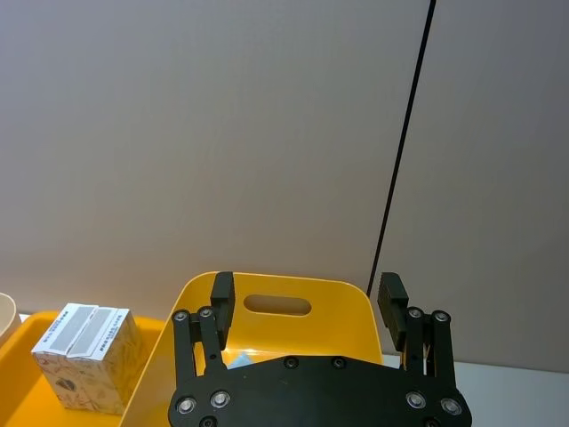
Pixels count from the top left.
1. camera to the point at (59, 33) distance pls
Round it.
~29cm.
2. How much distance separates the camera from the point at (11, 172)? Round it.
~37cm.
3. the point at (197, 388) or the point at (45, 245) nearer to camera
The point at (197, 388).
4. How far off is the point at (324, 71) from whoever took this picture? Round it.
~28cm.
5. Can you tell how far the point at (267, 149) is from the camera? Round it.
~32cm.
